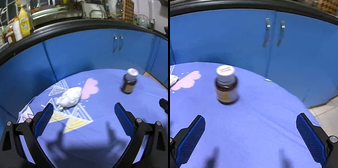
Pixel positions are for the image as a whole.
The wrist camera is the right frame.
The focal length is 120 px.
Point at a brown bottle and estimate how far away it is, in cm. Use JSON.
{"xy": [227, 91], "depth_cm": 20.4}
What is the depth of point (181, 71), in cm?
29.4
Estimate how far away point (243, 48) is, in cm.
42.6
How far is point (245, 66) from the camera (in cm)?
48.1
